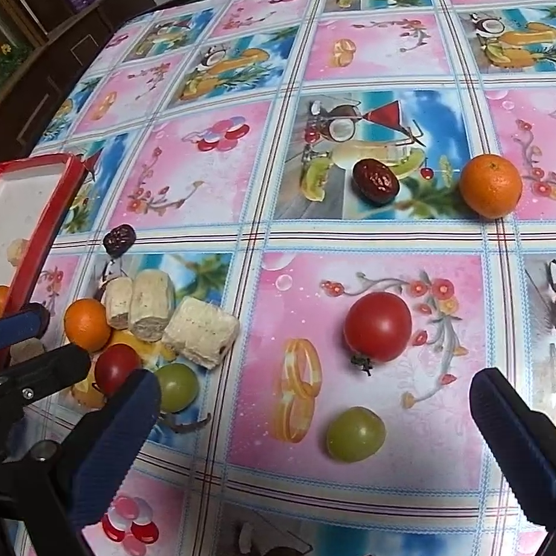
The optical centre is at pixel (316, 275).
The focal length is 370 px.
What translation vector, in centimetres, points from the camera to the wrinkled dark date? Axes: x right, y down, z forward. (3.5, -4.9, 20.3)
